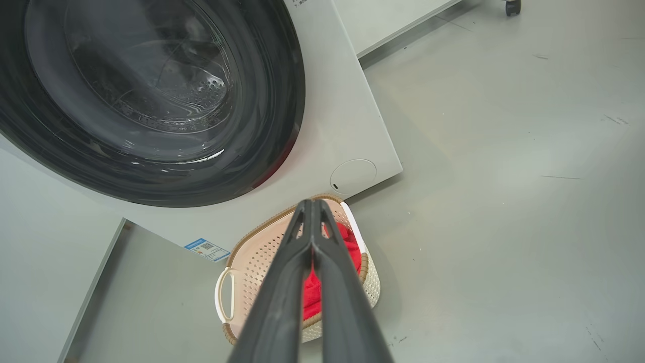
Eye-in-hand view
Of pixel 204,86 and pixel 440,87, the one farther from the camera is pixel 440,87.
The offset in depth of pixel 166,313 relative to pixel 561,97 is 23 cm.
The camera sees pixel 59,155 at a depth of 40 cm.
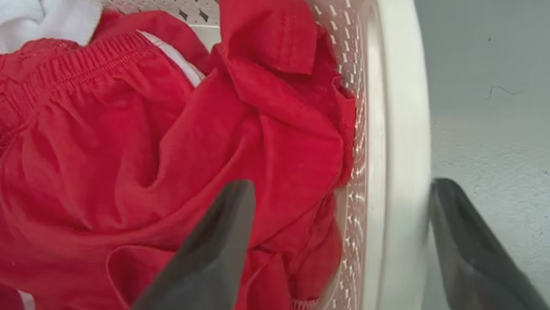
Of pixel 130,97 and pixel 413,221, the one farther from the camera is pixel 130,97.
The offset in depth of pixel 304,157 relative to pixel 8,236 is -4 cm.
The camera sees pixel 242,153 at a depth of 20 cm.
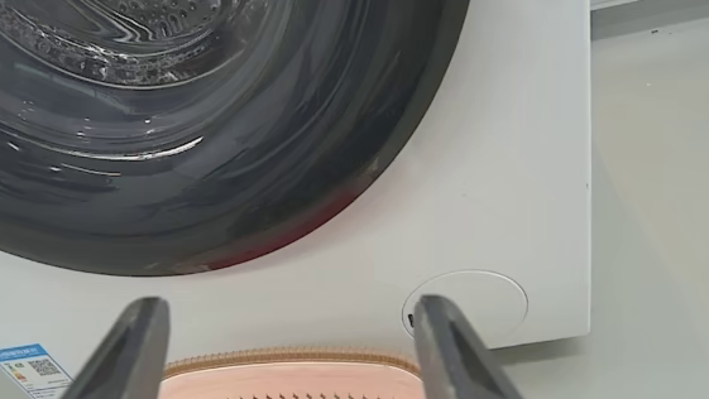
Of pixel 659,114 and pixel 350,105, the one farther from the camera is pixel 659,114.
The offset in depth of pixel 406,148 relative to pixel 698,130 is -37 cm.
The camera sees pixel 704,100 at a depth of 88 cm.
